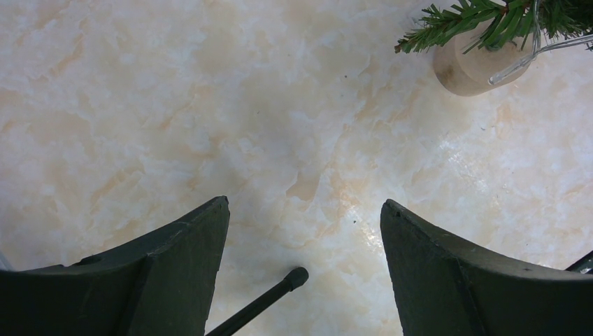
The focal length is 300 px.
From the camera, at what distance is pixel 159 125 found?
13.21 inches

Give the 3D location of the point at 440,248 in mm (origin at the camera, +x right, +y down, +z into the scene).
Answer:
(40, 23, 86)

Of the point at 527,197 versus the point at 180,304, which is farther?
the point at 527,197

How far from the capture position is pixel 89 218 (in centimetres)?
34.1

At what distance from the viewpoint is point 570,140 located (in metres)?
0.323

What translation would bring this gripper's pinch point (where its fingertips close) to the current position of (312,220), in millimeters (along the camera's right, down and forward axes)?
(13, 39, 185)

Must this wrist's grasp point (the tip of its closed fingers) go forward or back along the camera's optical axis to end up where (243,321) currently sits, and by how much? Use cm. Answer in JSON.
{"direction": "forward", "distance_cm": 11.5}

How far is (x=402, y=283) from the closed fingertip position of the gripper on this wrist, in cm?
5.7

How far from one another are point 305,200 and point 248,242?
7.9 centimetres

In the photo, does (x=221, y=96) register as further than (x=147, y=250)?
Yes

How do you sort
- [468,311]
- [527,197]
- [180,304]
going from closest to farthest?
[468,311], [180,304], [527,197]

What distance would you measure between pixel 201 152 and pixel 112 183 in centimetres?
10.8

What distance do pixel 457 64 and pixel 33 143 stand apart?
18.20 inches

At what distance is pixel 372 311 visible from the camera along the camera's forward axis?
334 mm

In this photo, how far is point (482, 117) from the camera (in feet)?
1.067

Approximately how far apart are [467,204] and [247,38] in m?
0.302

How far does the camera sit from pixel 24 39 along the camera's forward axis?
337 millimetres

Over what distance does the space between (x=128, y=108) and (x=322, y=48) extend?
226 millimetres

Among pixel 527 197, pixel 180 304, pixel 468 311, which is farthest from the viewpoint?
pixel 527 197

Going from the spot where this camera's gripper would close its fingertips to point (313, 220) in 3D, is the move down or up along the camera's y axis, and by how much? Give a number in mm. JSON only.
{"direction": "down", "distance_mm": 38}

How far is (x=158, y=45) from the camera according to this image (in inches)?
13.12

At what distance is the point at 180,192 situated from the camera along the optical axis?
1.106 feet

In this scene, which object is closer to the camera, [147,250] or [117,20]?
[147,250]

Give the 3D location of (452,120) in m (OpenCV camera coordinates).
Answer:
(0.164, -0.051, 0.326)

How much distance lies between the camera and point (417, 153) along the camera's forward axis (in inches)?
12.93

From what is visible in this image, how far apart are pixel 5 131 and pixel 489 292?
0.472 meters

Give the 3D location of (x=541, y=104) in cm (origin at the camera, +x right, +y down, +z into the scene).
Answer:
(26.0, -6.8, 32.3)
